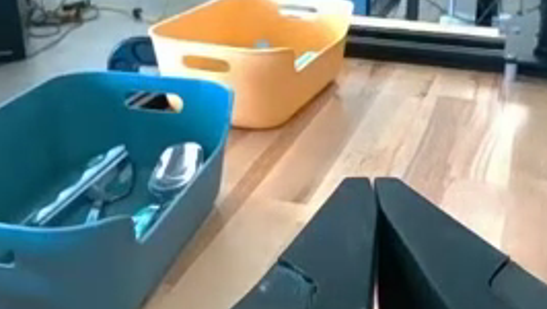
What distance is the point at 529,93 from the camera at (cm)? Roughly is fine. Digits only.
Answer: 66
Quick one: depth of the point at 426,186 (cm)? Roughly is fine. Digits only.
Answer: 50
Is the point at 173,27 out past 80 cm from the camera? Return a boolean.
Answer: false
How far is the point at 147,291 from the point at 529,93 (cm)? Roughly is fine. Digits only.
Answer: 45
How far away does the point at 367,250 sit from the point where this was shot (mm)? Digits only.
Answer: 78
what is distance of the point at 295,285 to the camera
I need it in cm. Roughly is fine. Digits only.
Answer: 7
